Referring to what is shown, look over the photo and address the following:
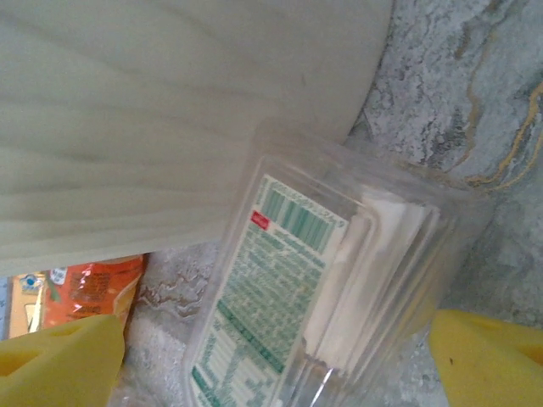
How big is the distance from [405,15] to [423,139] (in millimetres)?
46

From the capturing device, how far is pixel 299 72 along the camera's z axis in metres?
0.095

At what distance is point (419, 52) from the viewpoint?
4.49 inches

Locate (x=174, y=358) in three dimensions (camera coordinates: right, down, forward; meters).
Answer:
(-0.066, 0.104, 0.222)

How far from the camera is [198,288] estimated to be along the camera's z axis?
0.203m

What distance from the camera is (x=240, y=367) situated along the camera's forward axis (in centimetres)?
8.7

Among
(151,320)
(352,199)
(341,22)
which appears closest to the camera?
(352,199)

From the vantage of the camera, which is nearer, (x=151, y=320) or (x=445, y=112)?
(x=445, y=112)

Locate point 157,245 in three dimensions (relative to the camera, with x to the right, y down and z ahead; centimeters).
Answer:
(-4.4, 1.6, 12.5)

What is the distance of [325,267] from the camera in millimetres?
70

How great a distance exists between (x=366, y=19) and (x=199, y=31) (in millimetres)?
63

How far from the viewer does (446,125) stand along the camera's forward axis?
4.25 inches

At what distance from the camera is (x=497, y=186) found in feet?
0.322

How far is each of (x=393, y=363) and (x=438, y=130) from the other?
0.275 feet

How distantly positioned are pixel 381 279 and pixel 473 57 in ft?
0.267

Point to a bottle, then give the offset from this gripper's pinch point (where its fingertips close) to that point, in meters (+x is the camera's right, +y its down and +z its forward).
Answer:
(322, 280), offset (0.010, -0.019, -0.023)

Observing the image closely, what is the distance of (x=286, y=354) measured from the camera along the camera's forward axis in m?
0.077

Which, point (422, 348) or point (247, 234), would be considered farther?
point (422, 348)
